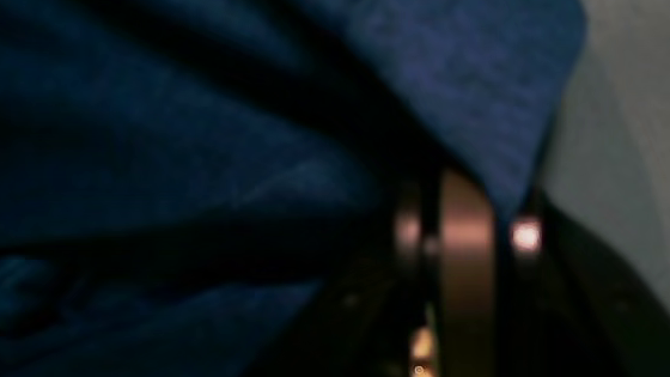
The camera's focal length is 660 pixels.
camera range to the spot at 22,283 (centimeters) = 18.3
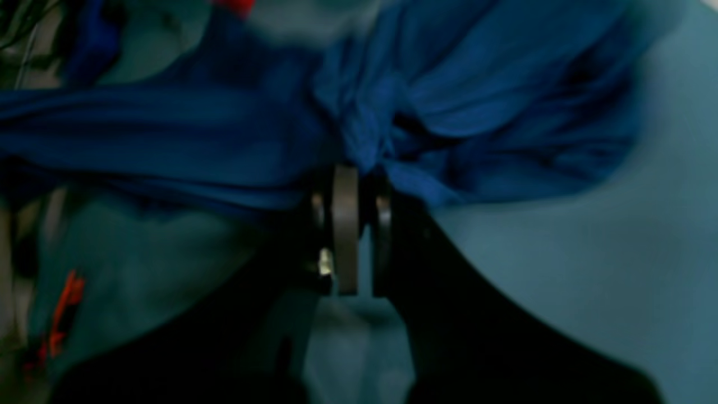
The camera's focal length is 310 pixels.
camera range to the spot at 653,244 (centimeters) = 16.3
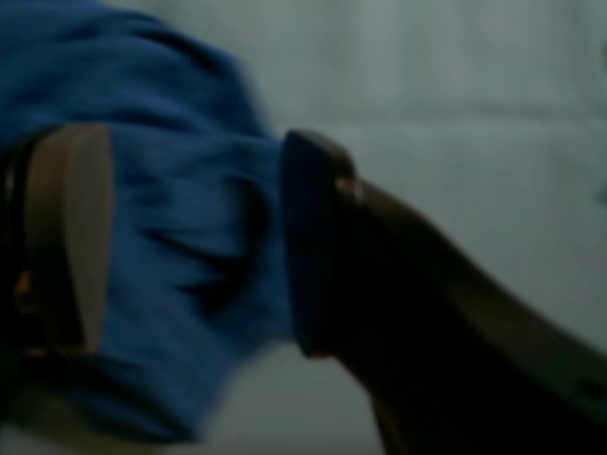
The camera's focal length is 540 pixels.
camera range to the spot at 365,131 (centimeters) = 30.1
